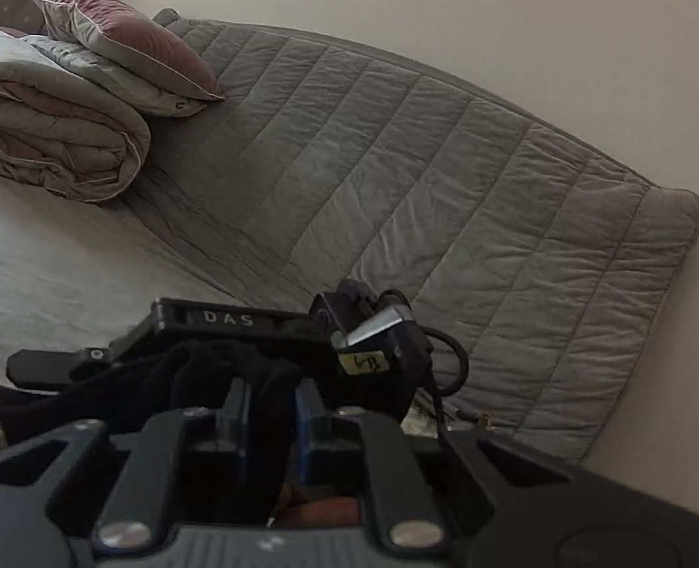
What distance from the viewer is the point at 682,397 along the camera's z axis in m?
0.71

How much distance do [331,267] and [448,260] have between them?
0.744ft

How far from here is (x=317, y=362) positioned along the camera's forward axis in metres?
0.24

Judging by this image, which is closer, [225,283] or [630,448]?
[630,448]

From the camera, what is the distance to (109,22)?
3.009 ft

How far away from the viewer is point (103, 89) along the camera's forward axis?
3.233 feet

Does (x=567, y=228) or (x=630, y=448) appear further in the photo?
(x=567, y=228)

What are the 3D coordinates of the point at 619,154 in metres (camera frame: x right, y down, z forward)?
(0.549, -0.248, 0.872)

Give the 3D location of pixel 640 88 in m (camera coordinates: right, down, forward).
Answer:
(0.624, -0.392, 0.856)

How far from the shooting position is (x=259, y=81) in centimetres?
121.6

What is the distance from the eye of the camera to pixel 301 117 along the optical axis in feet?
3.68

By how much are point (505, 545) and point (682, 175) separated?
1017 mm

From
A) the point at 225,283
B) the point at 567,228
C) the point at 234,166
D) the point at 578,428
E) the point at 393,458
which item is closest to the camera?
the point at 393,458

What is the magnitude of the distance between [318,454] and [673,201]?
913 millimetres

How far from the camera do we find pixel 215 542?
0.191 ft

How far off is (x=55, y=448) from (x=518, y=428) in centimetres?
78.5

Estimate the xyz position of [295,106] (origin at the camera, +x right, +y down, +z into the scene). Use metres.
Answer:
(-0.123, -0.426, 1.144)

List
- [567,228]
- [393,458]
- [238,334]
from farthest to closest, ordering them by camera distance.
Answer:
1. [567,228]
2. [238,334]
3. [393,458]

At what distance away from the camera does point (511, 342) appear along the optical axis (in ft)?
2.62

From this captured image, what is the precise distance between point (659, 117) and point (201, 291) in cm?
98.0

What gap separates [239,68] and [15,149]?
25.59 inches

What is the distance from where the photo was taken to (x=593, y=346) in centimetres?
75.3

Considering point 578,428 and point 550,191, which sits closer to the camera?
point 578,428
